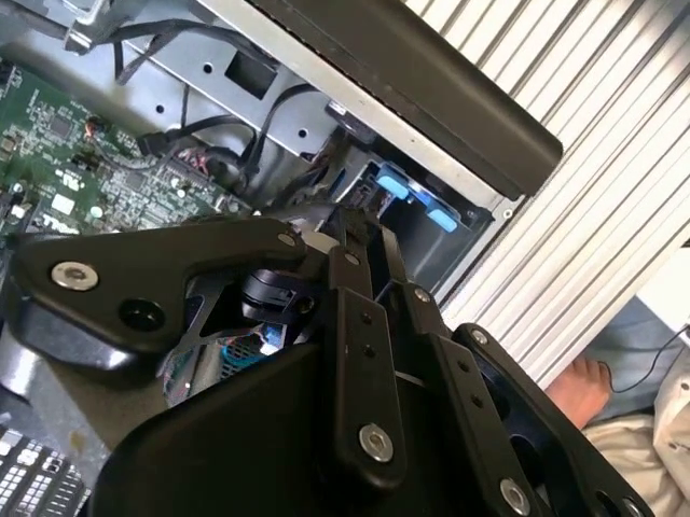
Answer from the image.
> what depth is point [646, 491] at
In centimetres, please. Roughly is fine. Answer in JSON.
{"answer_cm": 63}
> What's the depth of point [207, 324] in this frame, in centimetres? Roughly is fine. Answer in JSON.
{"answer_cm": 10}
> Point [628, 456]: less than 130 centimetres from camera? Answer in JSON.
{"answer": true}
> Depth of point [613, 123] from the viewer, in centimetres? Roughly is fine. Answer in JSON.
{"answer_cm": 37}
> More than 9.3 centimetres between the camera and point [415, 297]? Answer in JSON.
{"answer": true}
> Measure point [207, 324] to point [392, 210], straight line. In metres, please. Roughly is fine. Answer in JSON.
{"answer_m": 0.25}
